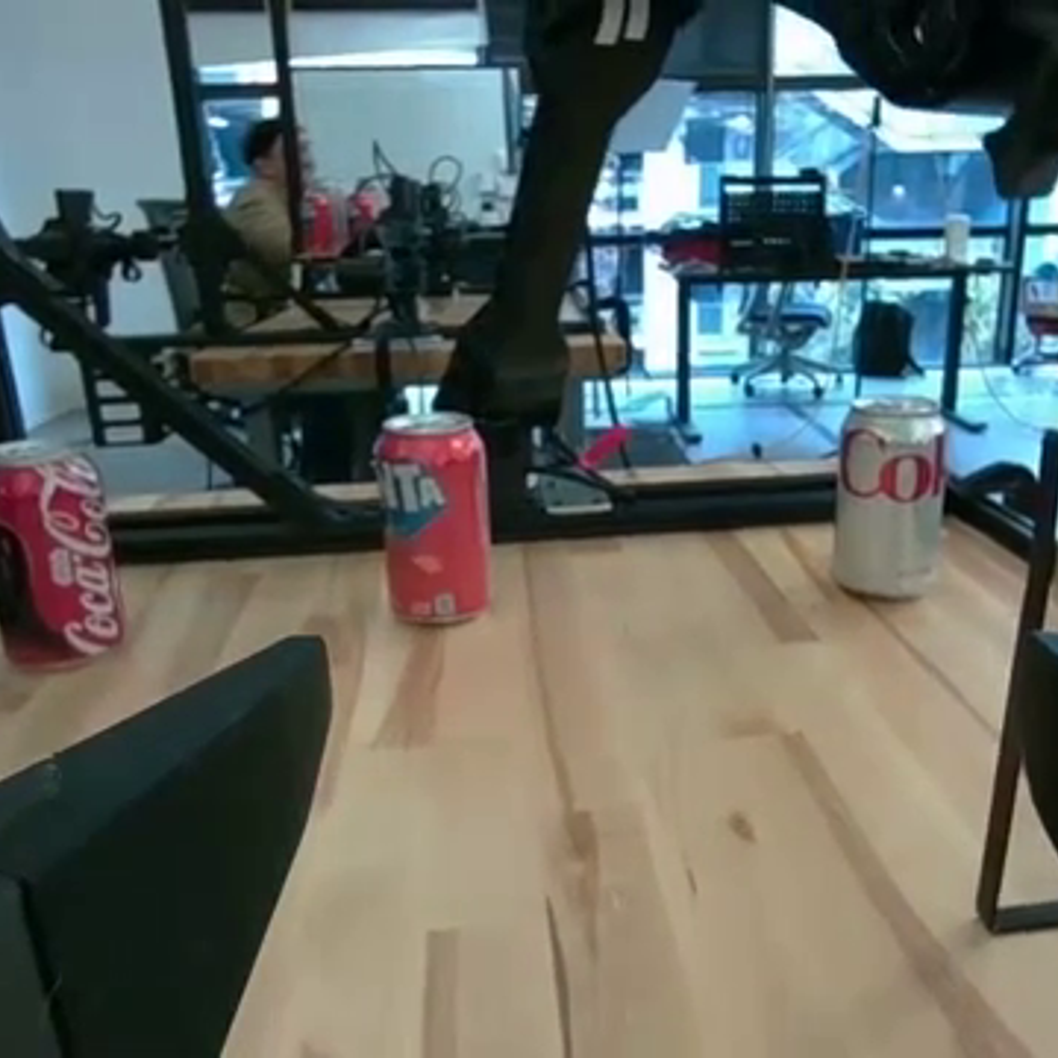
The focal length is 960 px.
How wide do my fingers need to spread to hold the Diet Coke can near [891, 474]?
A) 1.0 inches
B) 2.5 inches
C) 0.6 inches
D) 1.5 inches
B
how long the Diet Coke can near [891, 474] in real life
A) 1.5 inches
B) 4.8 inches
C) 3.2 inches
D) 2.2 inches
B
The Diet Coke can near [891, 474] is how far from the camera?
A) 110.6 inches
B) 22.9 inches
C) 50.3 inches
B
